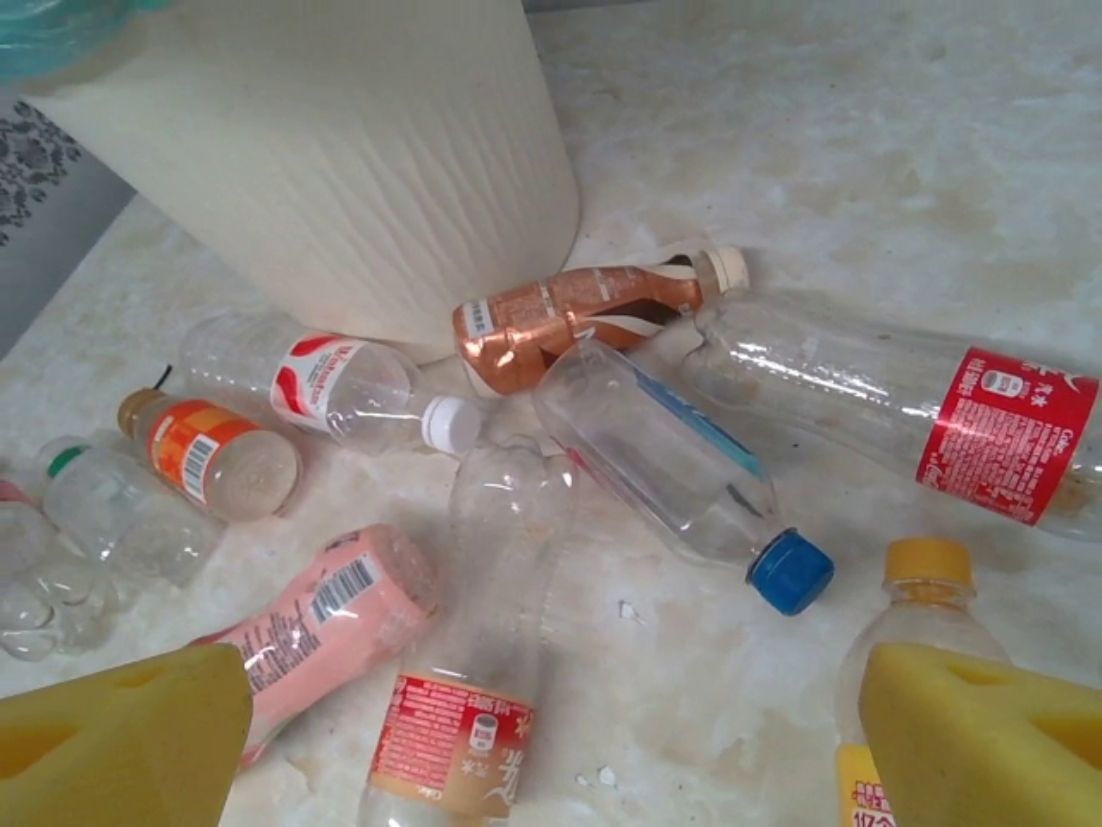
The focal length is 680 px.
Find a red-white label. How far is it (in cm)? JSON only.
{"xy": [1011, 417], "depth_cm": 25.3}
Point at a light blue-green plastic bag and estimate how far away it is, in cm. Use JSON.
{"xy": [47, 35], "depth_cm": 23.3}
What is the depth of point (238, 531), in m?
0.44
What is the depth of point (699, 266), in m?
0.37
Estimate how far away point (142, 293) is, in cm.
61.5
